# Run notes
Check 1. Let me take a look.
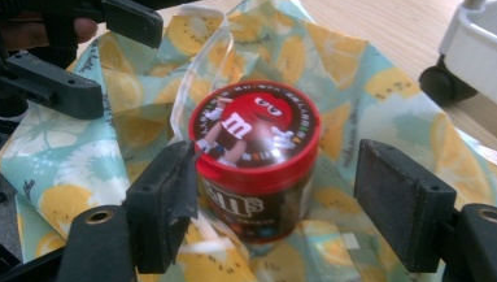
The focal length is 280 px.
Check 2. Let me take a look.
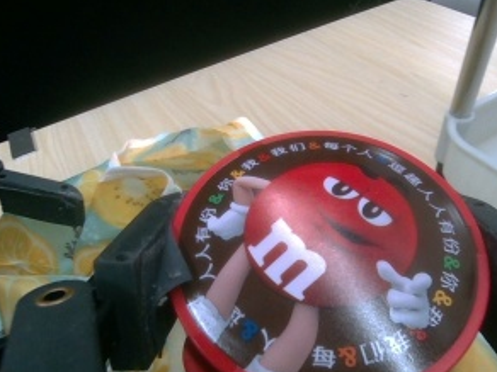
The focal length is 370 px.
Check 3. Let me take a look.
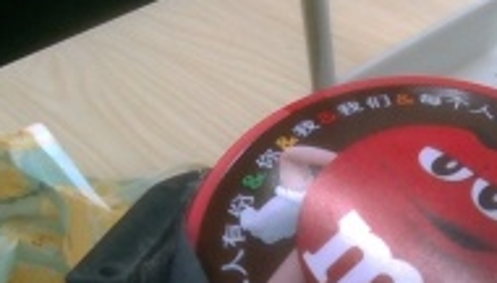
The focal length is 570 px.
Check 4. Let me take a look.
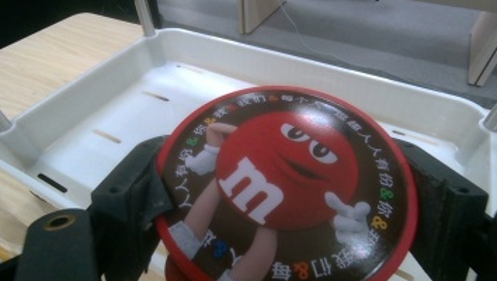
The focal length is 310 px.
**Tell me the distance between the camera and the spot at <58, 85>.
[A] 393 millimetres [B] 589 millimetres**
A

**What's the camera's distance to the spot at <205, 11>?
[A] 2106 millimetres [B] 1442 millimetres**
A

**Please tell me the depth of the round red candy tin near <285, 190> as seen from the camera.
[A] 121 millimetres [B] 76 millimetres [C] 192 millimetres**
B

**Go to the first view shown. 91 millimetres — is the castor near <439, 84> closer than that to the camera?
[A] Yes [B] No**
B

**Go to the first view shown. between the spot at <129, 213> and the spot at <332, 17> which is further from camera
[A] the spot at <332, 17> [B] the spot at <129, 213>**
A

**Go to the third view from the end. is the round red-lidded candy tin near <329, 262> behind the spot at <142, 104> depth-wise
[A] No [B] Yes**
A

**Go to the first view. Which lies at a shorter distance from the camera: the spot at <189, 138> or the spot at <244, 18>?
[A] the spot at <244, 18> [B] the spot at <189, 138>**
B

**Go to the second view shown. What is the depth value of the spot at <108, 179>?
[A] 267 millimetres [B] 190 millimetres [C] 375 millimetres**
B

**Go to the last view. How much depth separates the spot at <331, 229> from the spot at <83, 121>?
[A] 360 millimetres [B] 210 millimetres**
B

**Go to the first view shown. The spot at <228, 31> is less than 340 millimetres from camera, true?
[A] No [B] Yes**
B

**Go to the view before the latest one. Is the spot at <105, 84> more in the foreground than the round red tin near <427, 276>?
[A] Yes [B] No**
B

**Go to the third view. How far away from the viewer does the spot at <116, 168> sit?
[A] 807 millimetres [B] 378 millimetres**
B

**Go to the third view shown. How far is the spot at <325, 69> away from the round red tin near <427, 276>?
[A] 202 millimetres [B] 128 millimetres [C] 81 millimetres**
A

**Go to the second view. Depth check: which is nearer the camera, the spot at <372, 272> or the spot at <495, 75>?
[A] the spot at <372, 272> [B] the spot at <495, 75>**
A

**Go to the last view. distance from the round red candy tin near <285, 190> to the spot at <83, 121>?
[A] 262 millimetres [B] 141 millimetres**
A

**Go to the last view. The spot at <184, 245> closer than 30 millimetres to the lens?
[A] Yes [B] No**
B

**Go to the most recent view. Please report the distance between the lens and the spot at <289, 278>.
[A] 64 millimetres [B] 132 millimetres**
A

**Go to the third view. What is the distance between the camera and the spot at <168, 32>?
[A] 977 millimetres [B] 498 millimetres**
B

